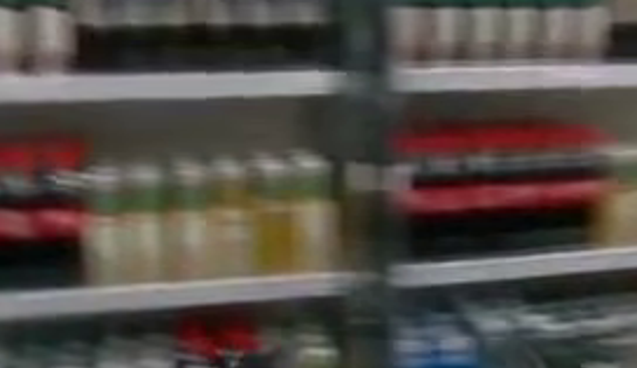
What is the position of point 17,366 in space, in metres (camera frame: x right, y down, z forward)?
(-0.527, 0.321, 1.380)

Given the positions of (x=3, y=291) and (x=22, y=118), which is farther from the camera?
(x=22, y=118)

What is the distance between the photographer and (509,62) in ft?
4.787

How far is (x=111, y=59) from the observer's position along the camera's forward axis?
1.349 m

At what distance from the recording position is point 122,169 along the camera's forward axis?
1.372 metres

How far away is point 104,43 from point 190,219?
0.333m

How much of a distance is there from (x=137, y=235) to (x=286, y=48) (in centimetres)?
42.4

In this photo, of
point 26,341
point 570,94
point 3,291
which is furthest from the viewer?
point 570,94

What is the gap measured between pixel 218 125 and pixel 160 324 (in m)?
0.428

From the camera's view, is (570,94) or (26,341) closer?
(26,341)

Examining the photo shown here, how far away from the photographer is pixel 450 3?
1422mm

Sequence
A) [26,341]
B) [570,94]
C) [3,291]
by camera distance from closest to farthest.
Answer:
[3,291] < [26,341] < [570,94]

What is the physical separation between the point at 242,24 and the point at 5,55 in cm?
39.2

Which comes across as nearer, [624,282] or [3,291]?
[3,291]

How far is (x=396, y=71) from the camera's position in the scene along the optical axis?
1365 mm

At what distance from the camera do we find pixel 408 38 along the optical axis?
4.619ft

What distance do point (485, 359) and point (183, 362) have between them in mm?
568

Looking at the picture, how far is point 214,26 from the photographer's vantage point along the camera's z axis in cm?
134.8

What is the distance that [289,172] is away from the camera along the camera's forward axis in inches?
55.47

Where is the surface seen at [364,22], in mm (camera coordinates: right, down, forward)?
(76, -265, 1268)

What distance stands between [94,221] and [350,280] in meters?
0.450

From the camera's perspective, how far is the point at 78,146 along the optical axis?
1.418 meters

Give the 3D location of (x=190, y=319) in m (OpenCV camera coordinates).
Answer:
(-0.246, 0.263, 1.515)
